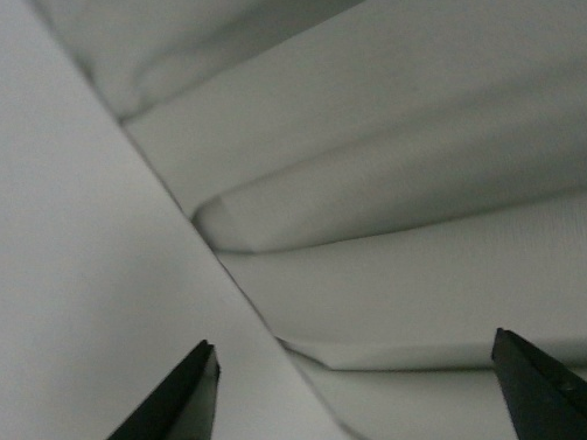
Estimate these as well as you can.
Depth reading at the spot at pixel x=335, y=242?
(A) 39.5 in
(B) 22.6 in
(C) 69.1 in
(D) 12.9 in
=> (D) 12.9 in
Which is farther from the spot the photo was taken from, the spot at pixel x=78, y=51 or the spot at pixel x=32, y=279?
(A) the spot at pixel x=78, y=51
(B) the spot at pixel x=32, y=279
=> (A) the spot at pixel x=78, y=51
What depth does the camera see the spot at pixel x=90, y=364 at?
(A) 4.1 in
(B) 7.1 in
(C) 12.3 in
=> (C) 12.3 in
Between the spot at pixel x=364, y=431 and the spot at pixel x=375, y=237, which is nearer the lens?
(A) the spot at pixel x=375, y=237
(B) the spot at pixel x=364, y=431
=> (A) the spot at pixel x=375, y=237
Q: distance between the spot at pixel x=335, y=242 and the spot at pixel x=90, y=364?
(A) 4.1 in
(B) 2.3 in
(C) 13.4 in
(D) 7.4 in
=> (D) 7.4 in
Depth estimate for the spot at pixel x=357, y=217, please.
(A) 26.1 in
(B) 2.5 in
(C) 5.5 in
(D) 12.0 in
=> (D) 12.0 in
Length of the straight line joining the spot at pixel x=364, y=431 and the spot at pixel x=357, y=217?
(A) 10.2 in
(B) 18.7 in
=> (A) 10.2 in
